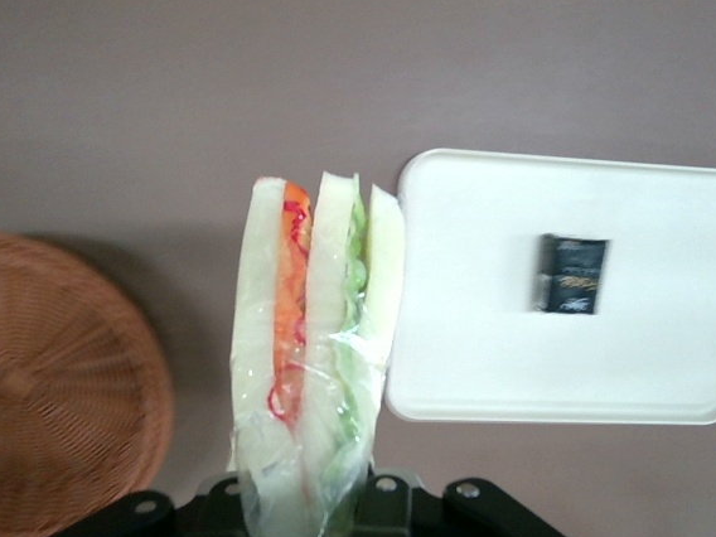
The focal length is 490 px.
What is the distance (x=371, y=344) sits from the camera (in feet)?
0.38

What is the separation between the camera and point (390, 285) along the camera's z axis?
12.1 centimetres

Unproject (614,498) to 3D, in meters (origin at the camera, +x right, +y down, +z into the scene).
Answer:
(0.286, 0.257, 0.523)

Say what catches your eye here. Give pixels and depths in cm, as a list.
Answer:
- sandwich [310, 356]: 11.2 cm

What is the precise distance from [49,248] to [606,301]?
50.5cm

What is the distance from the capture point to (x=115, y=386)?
0.47 meters

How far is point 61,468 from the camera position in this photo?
0.48m

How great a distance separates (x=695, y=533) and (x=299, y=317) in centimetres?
65.2

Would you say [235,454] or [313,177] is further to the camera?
[313,177]

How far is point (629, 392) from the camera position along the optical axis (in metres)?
0.50

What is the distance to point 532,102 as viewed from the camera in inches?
17.24

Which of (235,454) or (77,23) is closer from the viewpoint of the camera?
(235,454)

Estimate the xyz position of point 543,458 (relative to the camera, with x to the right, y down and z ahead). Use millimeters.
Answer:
(200, 204, 510)

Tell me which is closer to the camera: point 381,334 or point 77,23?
point 381,334

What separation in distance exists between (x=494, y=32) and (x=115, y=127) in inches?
13.33

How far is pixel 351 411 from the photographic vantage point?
0.357 feet

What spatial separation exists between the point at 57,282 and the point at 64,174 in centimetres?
9.6

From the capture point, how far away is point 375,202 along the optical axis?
0.423 ft
